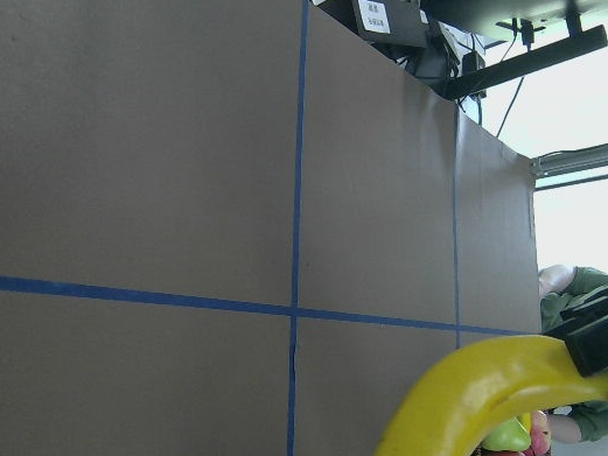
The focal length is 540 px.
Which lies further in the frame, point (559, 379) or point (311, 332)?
point (311, 332)

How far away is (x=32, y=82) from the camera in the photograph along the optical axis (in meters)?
0.43

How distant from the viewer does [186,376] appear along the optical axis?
0.49 m

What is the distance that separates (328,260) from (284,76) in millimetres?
228

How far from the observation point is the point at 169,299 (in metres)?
0.49

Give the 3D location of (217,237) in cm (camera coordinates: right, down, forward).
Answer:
(-8.7, 0.9, 54.3)

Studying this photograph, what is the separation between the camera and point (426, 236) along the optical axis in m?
0.86

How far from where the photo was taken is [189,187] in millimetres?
525

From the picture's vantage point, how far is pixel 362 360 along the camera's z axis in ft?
2.28

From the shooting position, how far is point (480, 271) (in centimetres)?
99.3

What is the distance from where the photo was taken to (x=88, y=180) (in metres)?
0.45

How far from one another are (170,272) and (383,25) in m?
0.62

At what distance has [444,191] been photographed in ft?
3.03

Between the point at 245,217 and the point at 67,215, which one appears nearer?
the point at 67,215

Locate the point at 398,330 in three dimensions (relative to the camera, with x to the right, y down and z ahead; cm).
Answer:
(13.5, 14.6, 76.7)

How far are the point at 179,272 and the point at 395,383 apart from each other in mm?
382

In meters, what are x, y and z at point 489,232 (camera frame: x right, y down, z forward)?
(0.358, 0.009, 1.046)

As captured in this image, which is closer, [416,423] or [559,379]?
[416,423]

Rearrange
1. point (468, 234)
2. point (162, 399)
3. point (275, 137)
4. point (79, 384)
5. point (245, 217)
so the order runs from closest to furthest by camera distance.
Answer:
point (79, 384)
point (162, 399)
point (245, 217)
point (275, 137)
point (468, 234)

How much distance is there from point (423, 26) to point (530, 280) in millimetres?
580

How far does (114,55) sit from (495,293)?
31.92 inches

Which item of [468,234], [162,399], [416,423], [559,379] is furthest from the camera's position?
[468,234]

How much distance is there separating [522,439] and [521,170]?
61.2 cm
